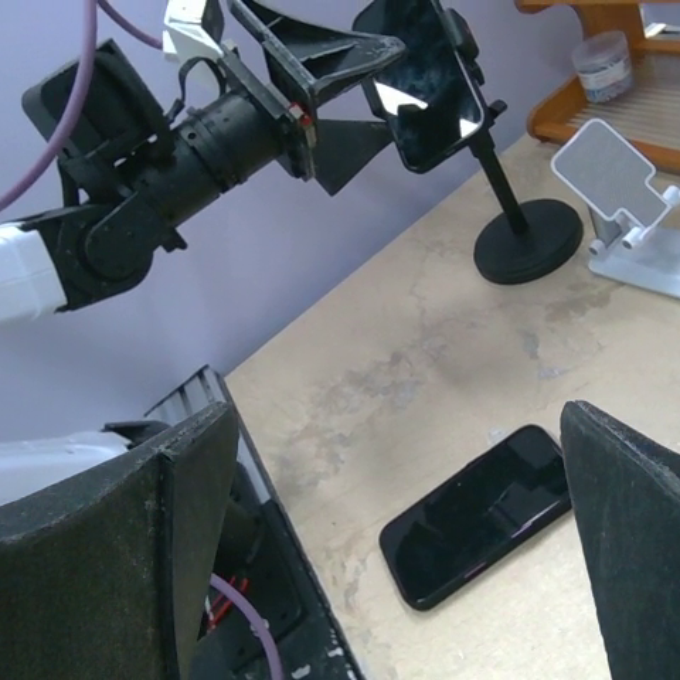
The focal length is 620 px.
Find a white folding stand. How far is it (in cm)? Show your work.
Location: (666, 261)
Edge pixels: (594, 273), (655, 191)
Span in the image = √((655 − 594)² + (273 − 191)²) = 102 px
Real span ≈ 8.9 cm
Distance = focal length × real span ÷ span in the image = 620 × 8.9 ÷ 102 = 54.1 cm
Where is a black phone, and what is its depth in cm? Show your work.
Location: (425, 95)
Edge pixels: (369, 100), (460, 59)
Span in the image = √((460 − 369)² + (100 − 59)²) = 100 px
Real span ≈ 7.9 cm
Distance = focal length × real span ÷ span in the image = 620 × 7.9 ÷ 100 = 49.0 cm
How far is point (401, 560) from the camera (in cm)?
44.3
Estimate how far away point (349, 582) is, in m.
0.466
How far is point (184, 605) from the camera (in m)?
0.113
